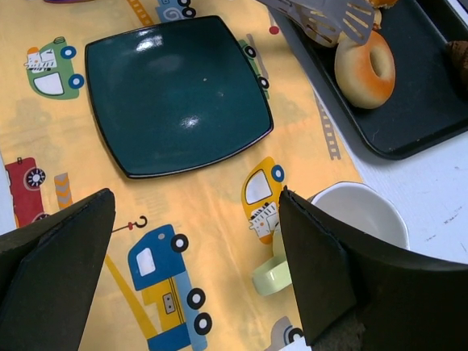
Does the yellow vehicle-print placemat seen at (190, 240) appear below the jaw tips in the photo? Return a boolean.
True
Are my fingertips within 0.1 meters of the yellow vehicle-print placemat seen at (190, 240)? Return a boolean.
False
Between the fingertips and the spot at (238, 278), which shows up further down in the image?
The spot at (238, 278)
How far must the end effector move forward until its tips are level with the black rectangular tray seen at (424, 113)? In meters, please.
0.224 meters
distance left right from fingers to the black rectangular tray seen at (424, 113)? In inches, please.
Right 11.1 inches
